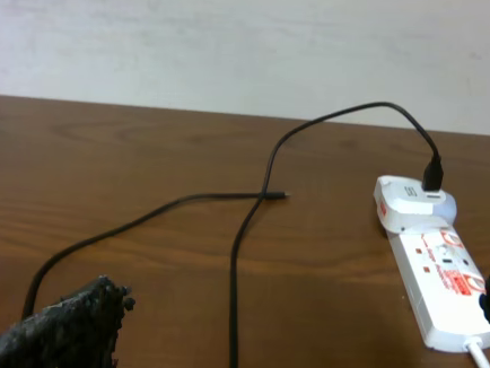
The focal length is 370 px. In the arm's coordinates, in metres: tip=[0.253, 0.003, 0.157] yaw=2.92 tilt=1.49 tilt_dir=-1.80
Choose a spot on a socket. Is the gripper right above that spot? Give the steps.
Socket: at (444, 274)
Spot straight below the gripper: below the picture
Error right in the picture ≈ 0.133 m
Error up in the picture ≈ 0.152 m
Picture right, in the arm's axes = (cos(yaw), sin(yaw)) = (cos(2.92), sin(2.92)) = (-0.976, 0.220)
Picture up, in the arm's axes = (-sin(yaw), cos(yaw)) = (-0.220, -0.976)
Move = error right · picture right + error up · picture up = 0.133 · (-0.976, 0.220) + 0.152 · (-0.220, -0.976) = (-0.163, -0.119) m
Target = tip + move = (0.253, 0.003) + (-0.163, -0.119) = (0.090, -0.116) m
Length of the move = √((-0.163)² + (-0.119)²) = 0.202 m
Lined up (within 0.02 m)? 0.202 ≥ 0.02, so no
